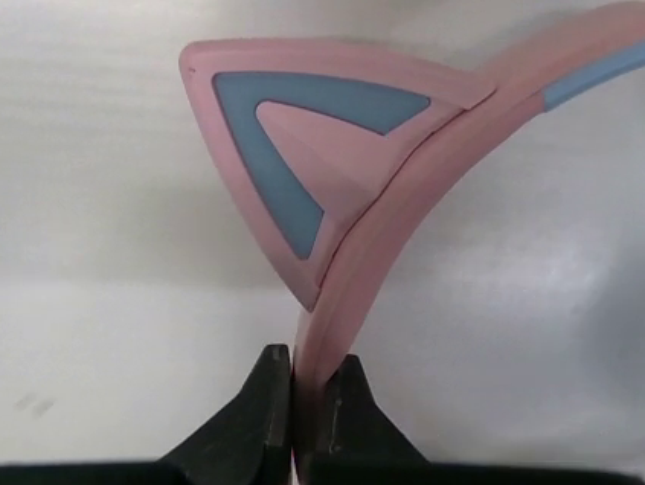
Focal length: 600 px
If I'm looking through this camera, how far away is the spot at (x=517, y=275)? 16.8 cm.
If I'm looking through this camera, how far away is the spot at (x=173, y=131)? 14.7 cm.
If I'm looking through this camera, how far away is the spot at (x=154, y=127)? 14.7 cm.
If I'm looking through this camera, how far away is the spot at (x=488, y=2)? 14.1 cm.
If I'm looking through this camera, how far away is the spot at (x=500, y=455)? 19.5 cm.
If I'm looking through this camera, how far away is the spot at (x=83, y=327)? 16.6 cm.
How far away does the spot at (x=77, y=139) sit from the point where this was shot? 14.7 cm.
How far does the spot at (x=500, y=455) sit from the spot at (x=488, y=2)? 13.9 cm.
